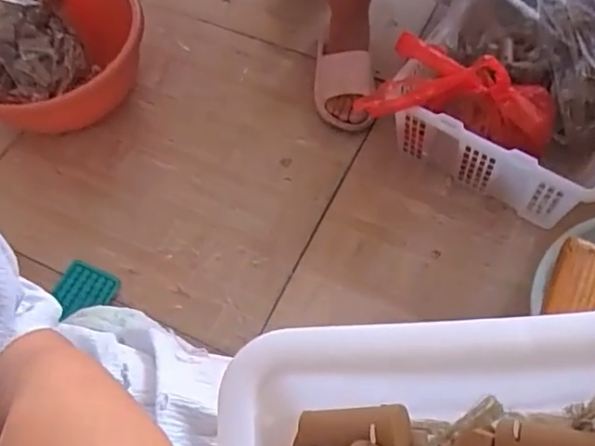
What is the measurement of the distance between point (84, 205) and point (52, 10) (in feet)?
1.173

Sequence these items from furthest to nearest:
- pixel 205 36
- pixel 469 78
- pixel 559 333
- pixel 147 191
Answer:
pixel 205 36, pixel 147 191, pixel 469 78, pixel 559 333

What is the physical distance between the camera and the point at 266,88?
3.596 feet

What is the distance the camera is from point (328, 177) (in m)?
1.007

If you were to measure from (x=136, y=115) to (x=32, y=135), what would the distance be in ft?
0.644

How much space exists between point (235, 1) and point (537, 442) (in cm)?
110.3

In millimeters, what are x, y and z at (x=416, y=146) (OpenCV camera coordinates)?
(200, -128, 971)

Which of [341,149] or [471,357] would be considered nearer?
[471,357]

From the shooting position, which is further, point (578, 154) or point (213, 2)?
point (213, 2)

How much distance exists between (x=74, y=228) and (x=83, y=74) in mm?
283

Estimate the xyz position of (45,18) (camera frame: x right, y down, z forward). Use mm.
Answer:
(-441, -359, 1012)

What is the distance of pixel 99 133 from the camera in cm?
110.2

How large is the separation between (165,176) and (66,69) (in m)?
0.265

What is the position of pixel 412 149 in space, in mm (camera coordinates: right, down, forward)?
(196, -125, 980)

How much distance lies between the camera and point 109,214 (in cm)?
99.7

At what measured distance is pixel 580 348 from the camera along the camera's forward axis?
22.4 cm

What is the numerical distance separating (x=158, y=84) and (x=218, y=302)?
49.6cm

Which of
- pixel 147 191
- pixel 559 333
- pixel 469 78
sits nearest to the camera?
pixel 559 333

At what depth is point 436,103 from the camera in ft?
2.894

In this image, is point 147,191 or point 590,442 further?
point 147,191

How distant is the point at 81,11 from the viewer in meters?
1.116

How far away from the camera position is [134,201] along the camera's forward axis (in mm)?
1004

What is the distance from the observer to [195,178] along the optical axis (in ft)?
3.320
